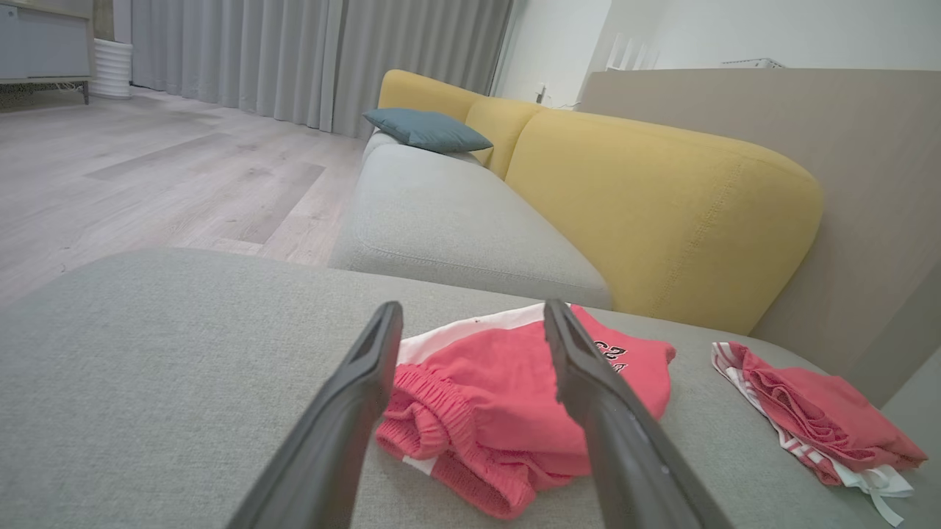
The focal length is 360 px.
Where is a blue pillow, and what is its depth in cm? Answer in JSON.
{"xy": [429, 131], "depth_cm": 160.7}
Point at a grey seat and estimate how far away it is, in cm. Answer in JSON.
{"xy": [174, 347], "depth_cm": 25.7}
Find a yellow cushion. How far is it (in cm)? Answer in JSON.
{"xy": [684, 206], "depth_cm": 66.7}
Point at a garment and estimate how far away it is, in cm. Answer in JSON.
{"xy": [478, 427], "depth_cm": 20.2}
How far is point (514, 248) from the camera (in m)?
0.713
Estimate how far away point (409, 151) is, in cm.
136.6
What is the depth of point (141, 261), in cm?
35.5
